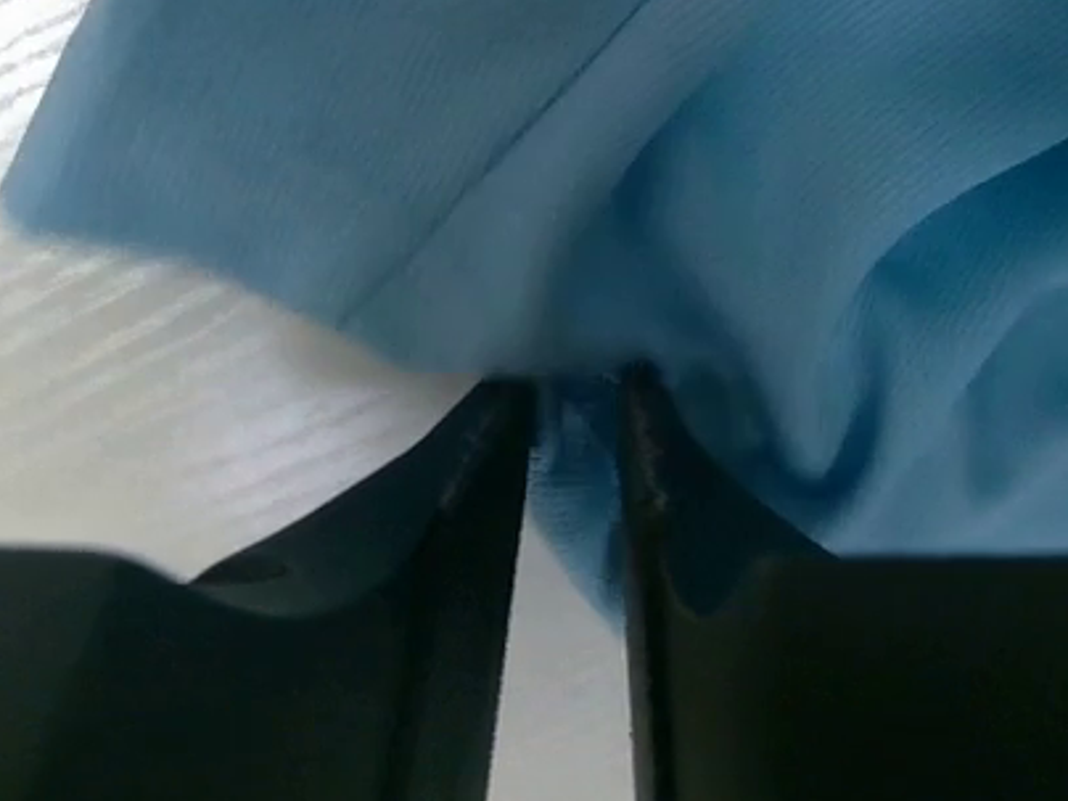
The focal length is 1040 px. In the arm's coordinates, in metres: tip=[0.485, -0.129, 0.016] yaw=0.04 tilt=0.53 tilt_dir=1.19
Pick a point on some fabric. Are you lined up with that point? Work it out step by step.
Fabric: at (765, 6)
Where the gripper would land: (572, 374)
Gap right in the picture ≈ 0.022 m
Gap up in the picture ≈ 0.053 m
Picture right, in the arm's axes = (cos(yaw), sin(yaw)) = (cos(0.04), sin(0.04)) = (0.999, 0.040)
Picture up, in the arm's axes = (-sin(yaw), cos(yaw)) = (-0.040, 0.999)
Move = gap right × picture right + gap up × picture up = 0.022 × (0.999, 0.040) + 0.053 × (-0.040, 0.999) = (0.020, 0.054) m
Target = tip + move = (0.485, -0.129) + (0.020, 0.054) = (0.505, -0.075) m
Distance to move = √(0.020² + 0.054²) = 0.058 m
Lined up (within 0.02 m)? 0.058 ≥ 0.02, so no
